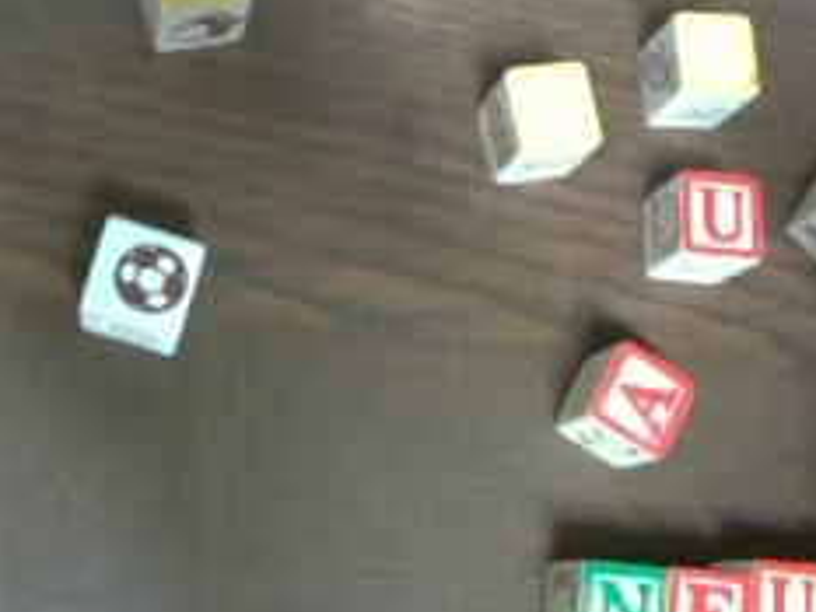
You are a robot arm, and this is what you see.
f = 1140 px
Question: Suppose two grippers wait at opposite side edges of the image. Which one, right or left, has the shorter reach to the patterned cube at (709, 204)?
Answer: right

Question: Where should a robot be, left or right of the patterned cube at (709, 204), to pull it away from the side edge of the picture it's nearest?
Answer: left

